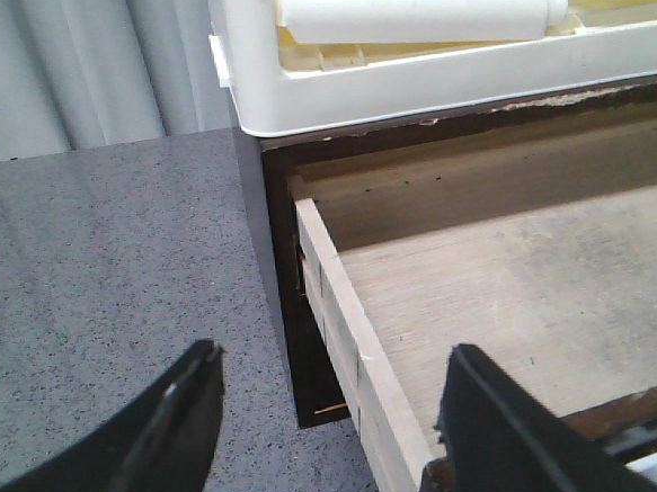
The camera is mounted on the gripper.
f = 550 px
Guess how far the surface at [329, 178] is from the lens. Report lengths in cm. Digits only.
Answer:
35
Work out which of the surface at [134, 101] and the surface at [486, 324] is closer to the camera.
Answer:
surface at [486, 324]
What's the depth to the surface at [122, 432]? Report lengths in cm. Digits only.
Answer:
8
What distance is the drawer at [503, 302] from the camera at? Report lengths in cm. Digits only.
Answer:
29
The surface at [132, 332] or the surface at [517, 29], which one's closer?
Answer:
surface at [517, 29]
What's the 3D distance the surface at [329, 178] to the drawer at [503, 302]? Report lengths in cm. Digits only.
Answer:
13
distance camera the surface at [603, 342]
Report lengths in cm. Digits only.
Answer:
27
